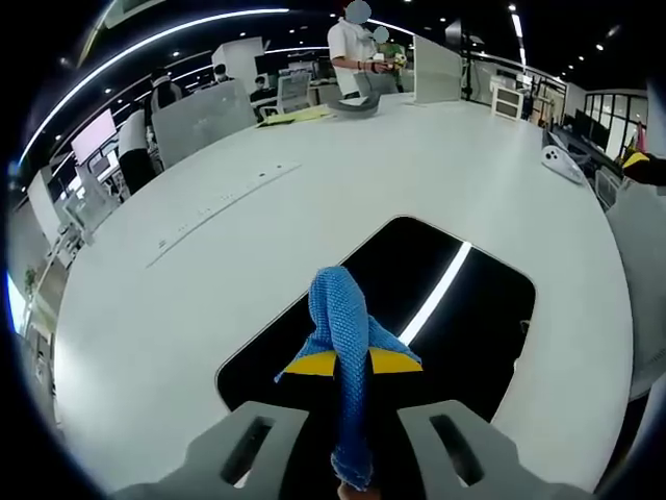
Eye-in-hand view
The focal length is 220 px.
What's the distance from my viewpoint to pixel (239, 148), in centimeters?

About 50.6 cm

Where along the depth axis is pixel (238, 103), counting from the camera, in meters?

About 0.731 m

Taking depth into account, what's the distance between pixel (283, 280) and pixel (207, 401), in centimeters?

About 12.1 cm

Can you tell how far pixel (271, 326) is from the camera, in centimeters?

About 14.6 cm

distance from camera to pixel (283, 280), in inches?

About 7.1 in

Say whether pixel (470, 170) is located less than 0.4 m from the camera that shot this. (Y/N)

Y

